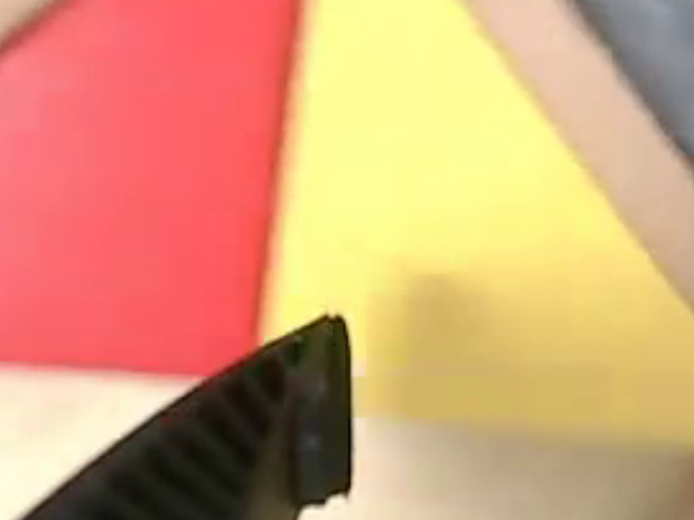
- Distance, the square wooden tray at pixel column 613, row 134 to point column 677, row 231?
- 1.5 cm
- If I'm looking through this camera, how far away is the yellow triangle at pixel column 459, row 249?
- 14.4 cm
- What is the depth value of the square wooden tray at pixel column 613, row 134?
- 14.1 cm
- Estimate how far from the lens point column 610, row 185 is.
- 14.2 cm
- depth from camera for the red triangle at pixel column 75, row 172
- 14.1 cm
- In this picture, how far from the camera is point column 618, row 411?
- 15.0 cm
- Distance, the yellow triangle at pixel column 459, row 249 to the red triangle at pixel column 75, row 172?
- 4.8 cm
